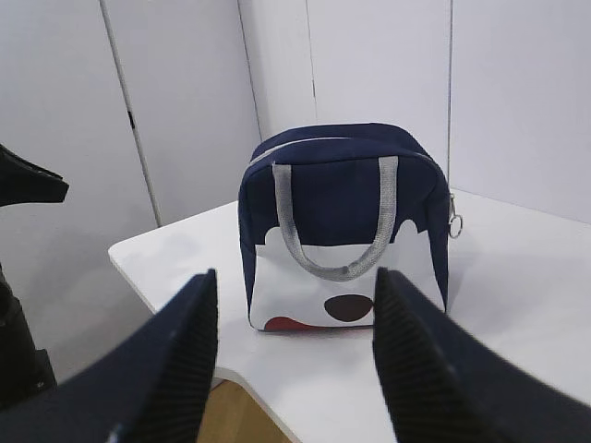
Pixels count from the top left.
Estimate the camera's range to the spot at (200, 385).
10.2 centimetres
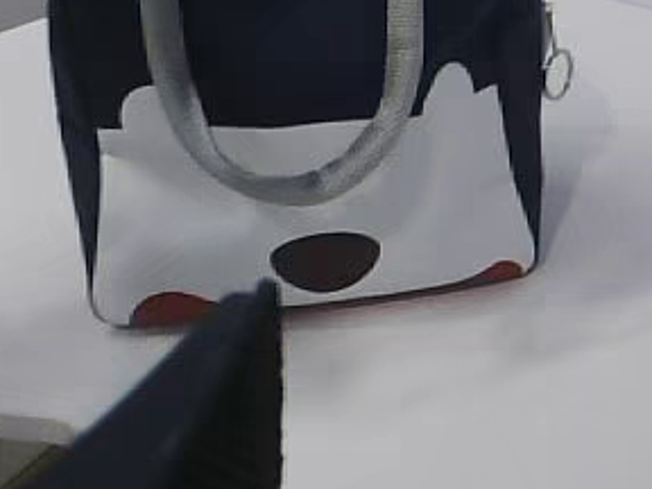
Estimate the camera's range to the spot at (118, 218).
56.9 centimetres
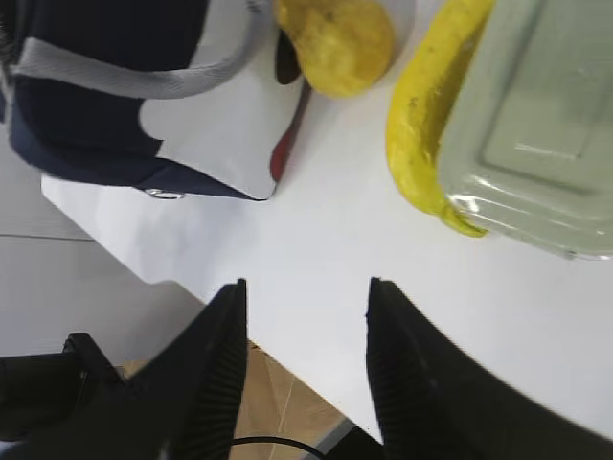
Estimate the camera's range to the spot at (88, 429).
6.2 centimetres
